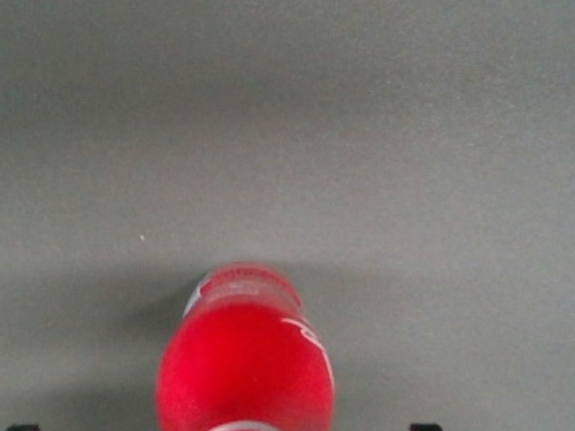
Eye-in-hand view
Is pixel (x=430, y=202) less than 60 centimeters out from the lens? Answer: Yep
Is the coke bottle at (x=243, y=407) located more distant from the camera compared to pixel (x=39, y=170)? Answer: Nope
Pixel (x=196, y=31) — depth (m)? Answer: About 0.278 meters
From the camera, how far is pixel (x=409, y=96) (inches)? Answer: About 11.3 inches
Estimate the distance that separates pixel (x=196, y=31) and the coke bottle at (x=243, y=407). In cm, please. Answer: About 18.7 centimeters
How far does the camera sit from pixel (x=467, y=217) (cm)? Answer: About 29.3 centimeters
